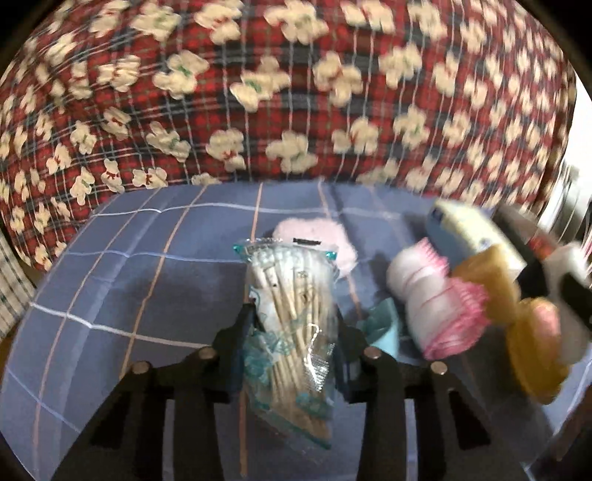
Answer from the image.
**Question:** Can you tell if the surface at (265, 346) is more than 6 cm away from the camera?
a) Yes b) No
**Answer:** a) Yes

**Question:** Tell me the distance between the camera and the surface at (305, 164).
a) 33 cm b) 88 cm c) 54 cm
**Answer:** a) 33 cm

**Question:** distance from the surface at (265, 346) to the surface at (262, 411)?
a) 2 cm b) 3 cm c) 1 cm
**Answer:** b) 3 cm

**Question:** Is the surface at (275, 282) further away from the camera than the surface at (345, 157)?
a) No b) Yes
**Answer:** a) No

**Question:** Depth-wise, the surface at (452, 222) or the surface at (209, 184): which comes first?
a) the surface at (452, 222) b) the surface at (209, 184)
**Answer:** a) the surface at (452, 222)

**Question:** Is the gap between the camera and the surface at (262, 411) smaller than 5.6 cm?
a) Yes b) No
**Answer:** b) No

